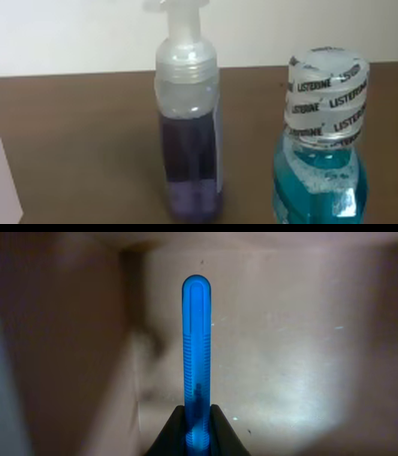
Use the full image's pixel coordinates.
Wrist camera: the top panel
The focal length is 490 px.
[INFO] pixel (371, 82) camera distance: 573 mm
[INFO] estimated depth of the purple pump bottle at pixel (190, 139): 337 mm
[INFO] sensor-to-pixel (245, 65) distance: 637 mm
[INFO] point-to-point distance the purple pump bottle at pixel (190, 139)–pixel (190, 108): 24 mm
